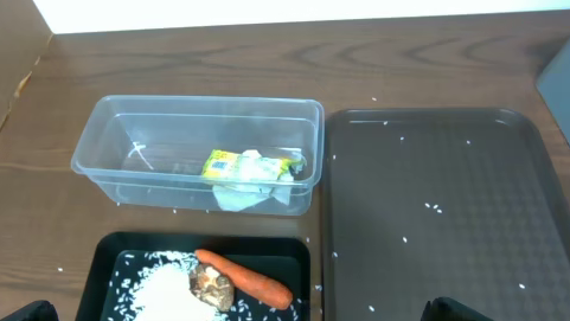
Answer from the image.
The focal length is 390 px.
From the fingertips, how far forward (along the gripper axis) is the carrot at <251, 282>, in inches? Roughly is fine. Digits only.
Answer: 11
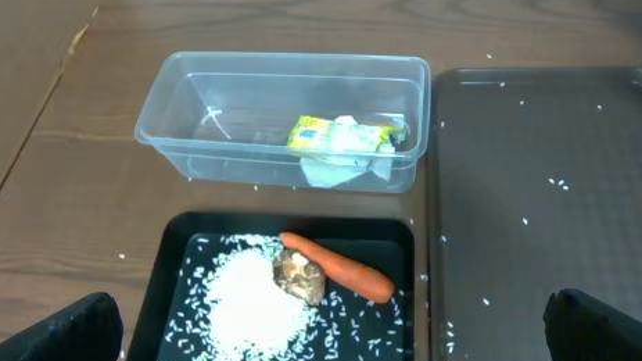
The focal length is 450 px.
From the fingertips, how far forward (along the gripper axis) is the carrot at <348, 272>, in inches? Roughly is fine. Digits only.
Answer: 11
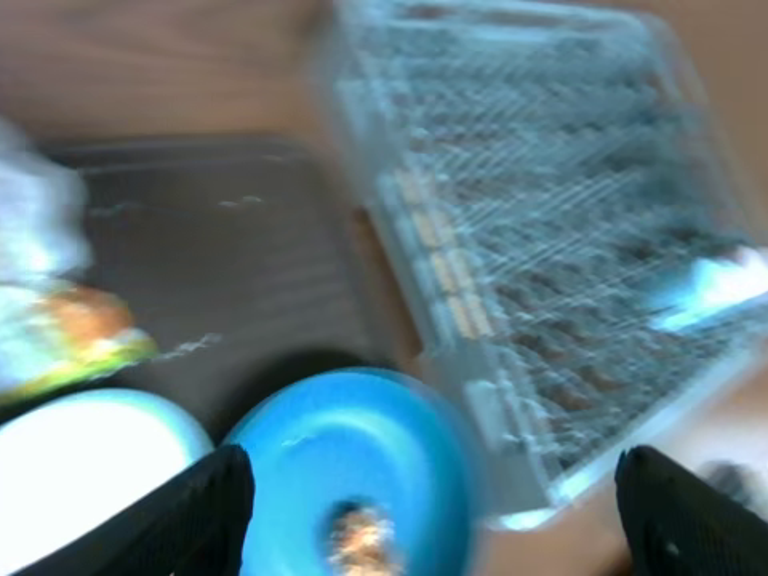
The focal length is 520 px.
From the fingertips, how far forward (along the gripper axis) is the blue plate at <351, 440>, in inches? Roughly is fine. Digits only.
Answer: 10
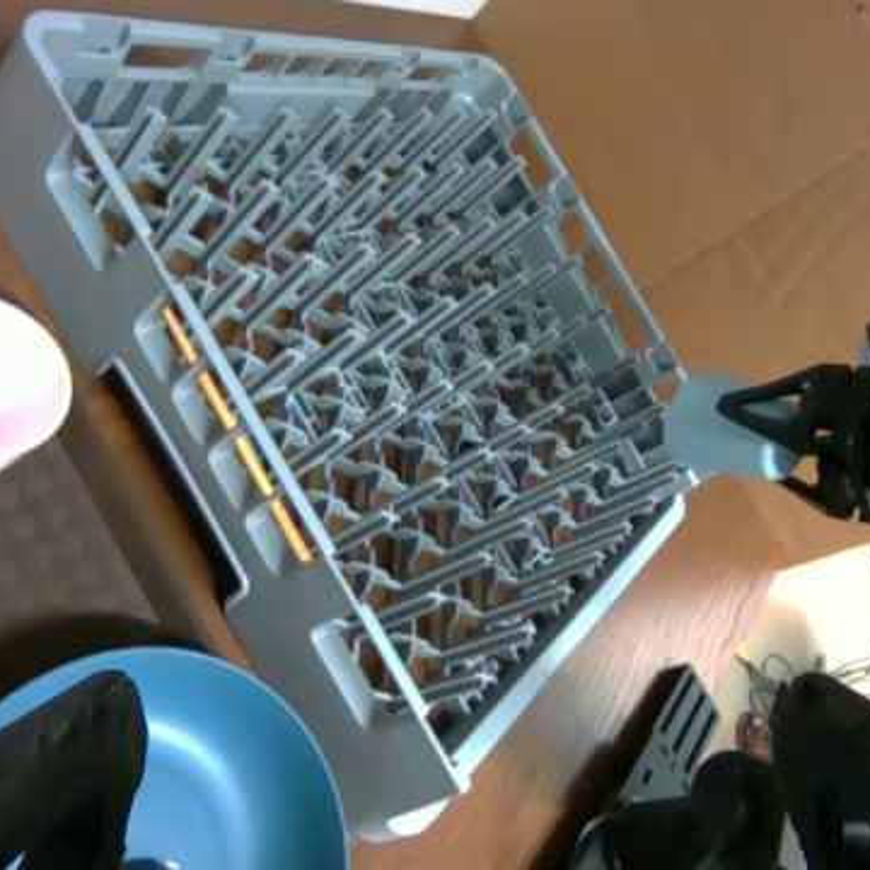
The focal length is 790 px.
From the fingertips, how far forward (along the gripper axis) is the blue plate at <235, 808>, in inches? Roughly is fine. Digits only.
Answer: 8
